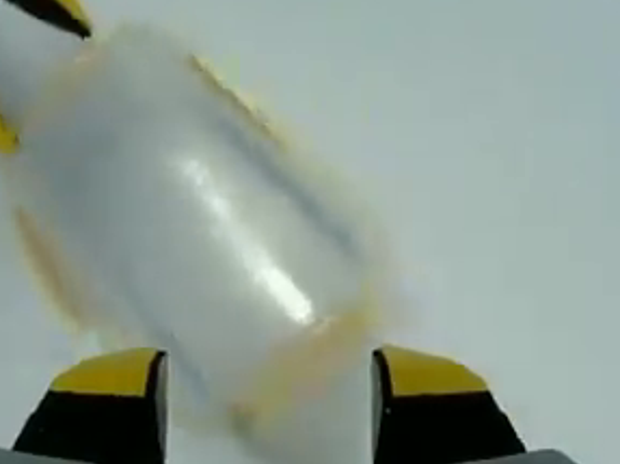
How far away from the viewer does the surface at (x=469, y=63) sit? Close to 10 inches.
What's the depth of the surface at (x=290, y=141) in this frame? Around 10 inches.
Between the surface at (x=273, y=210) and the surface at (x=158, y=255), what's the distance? I get 3 inches.
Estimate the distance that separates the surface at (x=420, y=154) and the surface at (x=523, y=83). Around 3 inches.
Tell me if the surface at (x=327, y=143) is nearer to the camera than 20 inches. Yes.
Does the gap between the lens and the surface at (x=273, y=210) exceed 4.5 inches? Yes.
